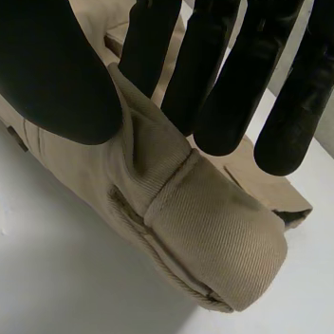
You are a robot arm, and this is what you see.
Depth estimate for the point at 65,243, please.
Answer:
0.220 m.
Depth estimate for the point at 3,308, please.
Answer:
0.178 m.
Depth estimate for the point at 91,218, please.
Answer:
0.243 m.
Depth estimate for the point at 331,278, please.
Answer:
0.376 m.
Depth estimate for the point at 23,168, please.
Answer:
0.243 m.
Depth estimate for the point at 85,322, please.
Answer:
0.196 m.
